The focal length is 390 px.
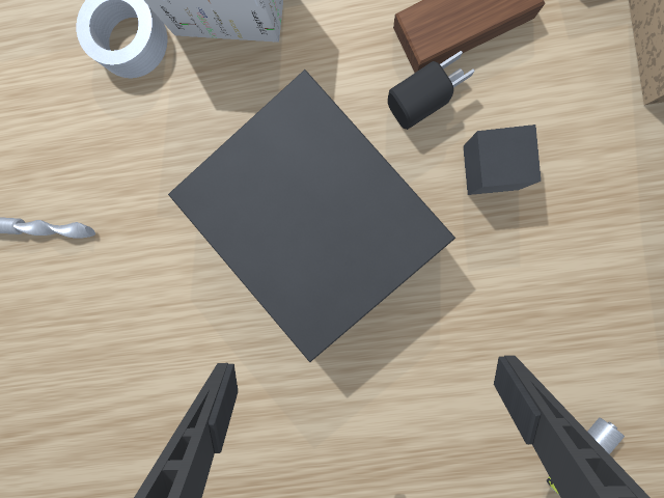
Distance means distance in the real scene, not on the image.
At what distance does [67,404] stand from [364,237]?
23.2 cm

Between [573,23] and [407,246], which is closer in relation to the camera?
[407,246]

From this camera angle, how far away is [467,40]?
0.23 m

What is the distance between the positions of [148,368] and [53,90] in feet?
0.65

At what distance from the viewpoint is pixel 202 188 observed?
21.4cm

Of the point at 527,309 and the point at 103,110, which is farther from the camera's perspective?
the point at 103,110

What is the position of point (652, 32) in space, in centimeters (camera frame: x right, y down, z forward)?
(18.1, -12.2, 22.1)

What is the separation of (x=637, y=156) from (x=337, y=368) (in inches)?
8.81

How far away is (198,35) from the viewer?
255mm

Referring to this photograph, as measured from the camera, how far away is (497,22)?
22.5 cm

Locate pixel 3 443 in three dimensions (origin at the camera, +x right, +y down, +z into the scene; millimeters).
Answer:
(-225, 133, 267)

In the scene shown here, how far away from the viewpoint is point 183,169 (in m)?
0.26

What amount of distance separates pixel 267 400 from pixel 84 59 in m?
0.26

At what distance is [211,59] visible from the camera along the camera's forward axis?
25.7 cm

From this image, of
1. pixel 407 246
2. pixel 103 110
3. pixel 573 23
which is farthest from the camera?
pixel 103 110

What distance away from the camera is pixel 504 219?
0.24 meters

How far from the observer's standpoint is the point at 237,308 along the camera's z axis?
25.4cm
